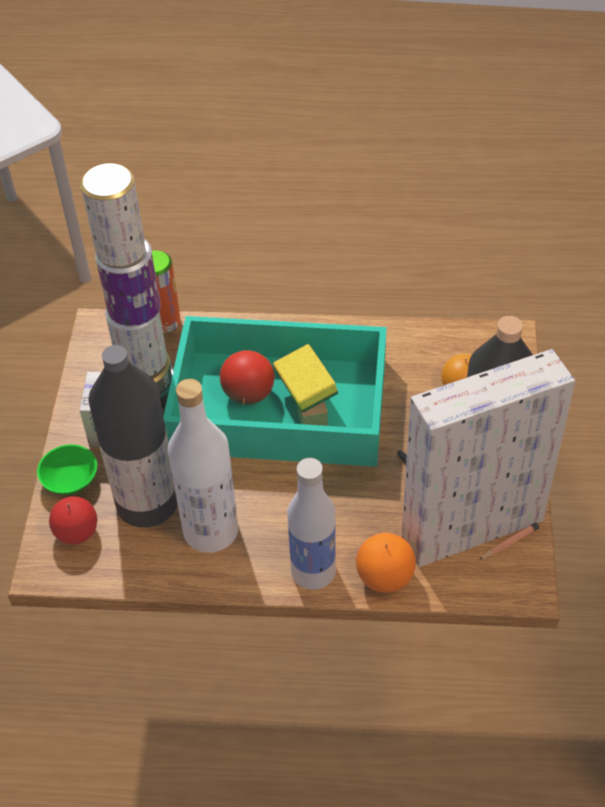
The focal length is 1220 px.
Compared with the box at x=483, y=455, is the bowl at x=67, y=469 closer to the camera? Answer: No
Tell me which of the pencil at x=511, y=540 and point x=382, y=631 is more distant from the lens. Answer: point x=382, y=631
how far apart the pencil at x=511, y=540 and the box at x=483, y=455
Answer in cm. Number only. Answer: 21
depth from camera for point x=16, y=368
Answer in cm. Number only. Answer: 282
